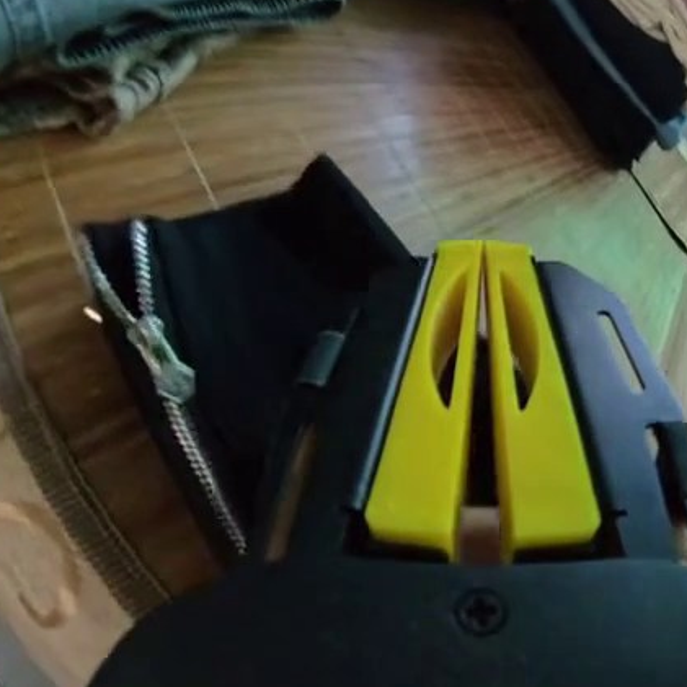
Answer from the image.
I'd like the distance from the camera to the surface at (x=126, y=46). Report lengths in inches. Return JSON. -> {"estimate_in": 7.2}
Compare the surface at (x=679, y=183) with the surface at (x=389, y=51): which one is closer to the camera? Return JSON. -> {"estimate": "surface at (x=389, y=51)"}
distance from the surface at (x=211, y=35) to the surface at (x=679, y=183)? Report lengths in inches. Return JSON. -> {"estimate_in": 40.8}
What's the distance between the surface at (x=648, y=258) and the surface at (x=495, y=103)? Report lengths in inches. Return JSON. -> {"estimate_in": 12.0}
